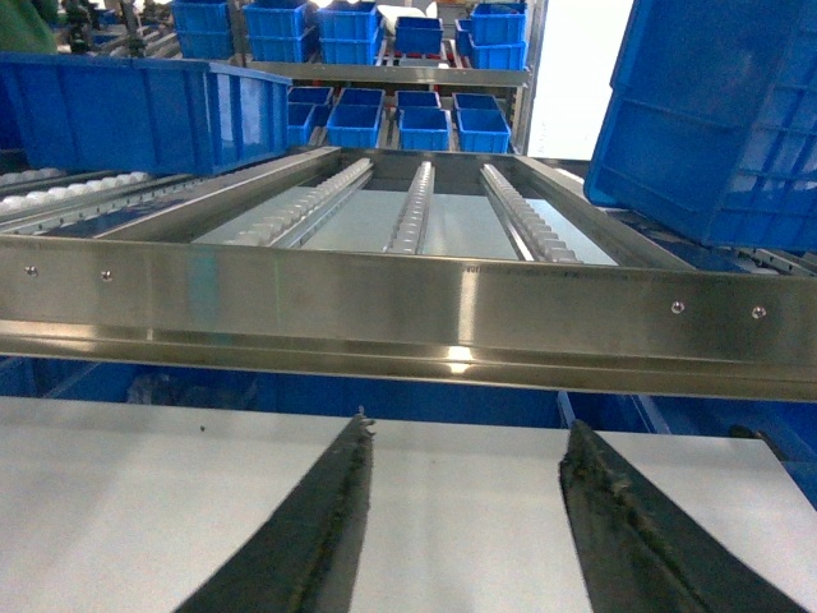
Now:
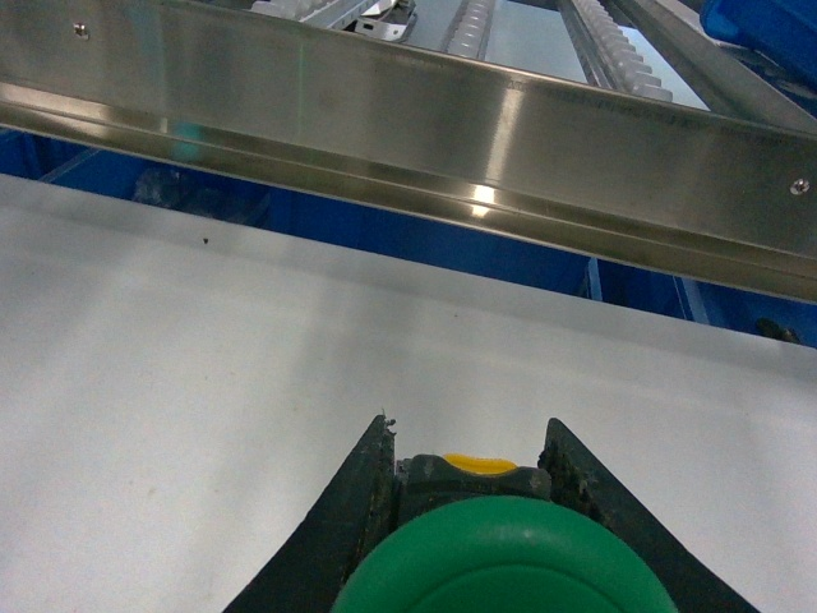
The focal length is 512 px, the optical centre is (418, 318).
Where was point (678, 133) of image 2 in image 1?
[573, 283]
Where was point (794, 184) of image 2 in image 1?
[673, 306]
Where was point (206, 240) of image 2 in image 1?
[202, 428]
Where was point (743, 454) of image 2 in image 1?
hidden
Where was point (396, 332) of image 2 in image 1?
[382, 484]
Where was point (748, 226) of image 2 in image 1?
[651, 344]
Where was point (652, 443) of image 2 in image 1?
hidden
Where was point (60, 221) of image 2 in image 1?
[70, 430]
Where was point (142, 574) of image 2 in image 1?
out of view
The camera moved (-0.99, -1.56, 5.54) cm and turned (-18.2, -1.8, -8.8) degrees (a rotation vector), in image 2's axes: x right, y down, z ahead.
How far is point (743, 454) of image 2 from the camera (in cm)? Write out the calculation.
Same point in image 1: hidden, so can't triangulate
Depth ≈ 34.4 cm
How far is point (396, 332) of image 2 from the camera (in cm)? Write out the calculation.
Same point in image 1: (382, 484)
Lens distortion: small
Corrected for the turn = (382, 484) rotated by (18.2, 1.8, 8.8) degrees = (388, 311)
Shift in y = 311 - 332 = -21 px
Pixels from centre = 311 - 318 = -7 px
Depth = (focal length * move down - pixels from centre * move ahead) / shift = (512 * (-1.56) - (-7) * 5.54) / (-21) = (-798.72 - (-38.78)) / (-21) = -759.94 / (-21) = 36.2 cm
